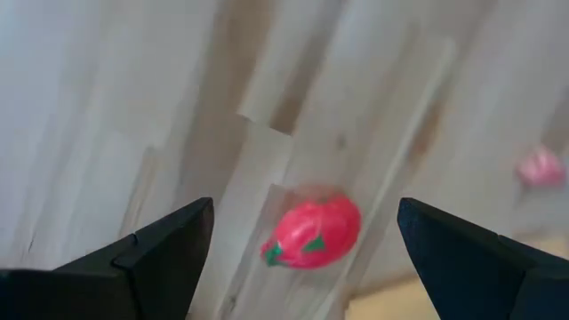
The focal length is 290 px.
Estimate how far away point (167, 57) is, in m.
0.22
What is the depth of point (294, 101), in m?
0.23
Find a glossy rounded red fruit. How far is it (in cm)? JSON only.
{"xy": [313, 235], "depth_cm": 19.3}
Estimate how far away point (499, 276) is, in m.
0.06
